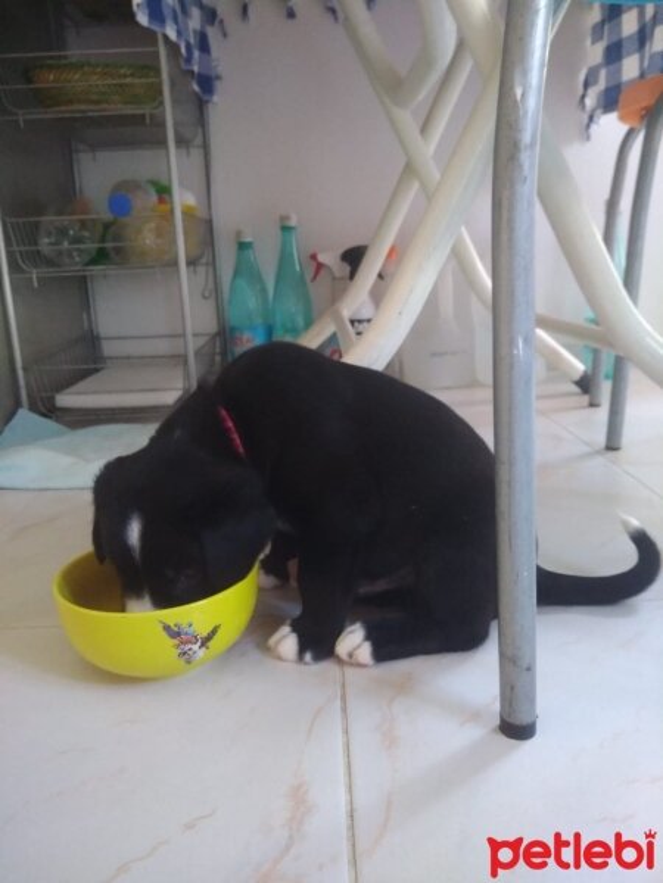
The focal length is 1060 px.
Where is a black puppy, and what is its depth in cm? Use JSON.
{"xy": [332, 506], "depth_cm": 82.2}
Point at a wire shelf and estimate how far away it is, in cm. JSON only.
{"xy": [117, 377], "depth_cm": 169.8}
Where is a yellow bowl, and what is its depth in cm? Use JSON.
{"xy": [146, 629], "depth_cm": 74.2}
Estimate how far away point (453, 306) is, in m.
1.808
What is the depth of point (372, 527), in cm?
83.0
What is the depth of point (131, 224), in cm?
162.1
